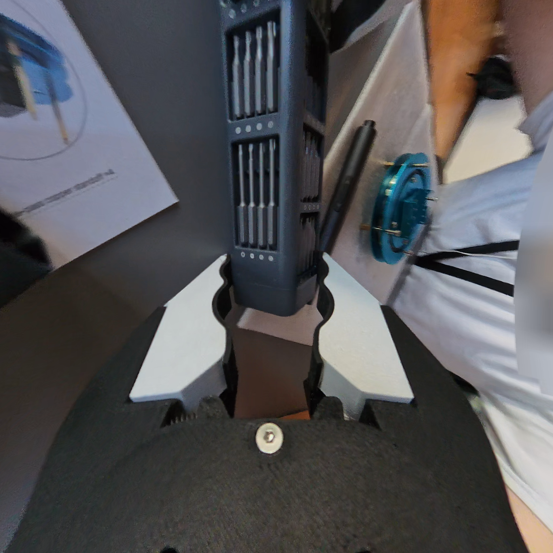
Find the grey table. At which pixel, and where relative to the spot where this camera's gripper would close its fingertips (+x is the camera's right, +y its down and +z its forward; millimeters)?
[167, 90], offset (-48, -69, -49)

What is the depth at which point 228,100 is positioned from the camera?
10.4 centimetres

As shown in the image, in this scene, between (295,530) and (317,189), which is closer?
(295,530)

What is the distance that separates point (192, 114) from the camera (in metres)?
0.113

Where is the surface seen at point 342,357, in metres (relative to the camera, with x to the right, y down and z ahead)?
(0.020, 0.025, 0.072)

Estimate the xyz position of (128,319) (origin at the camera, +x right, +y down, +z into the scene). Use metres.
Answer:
(-0.079, 0.023, 0.124)

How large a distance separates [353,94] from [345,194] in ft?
0.254

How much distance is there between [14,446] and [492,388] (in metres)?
0.486

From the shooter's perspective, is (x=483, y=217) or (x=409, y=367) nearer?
(x=409, y=367)

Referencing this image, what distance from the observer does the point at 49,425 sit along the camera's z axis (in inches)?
4.54

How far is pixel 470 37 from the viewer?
6.541ft

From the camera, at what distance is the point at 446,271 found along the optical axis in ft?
1.268

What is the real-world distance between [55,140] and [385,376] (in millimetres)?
139

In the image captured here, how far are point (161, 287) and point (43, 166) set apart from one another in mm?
68

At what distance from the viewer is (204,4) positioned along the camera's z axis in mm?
103

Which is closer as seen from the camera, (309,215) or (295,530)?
(295,530)

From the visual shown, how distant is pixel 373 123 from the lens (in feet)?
0.622

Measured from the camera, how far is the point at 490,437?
307 millimetres
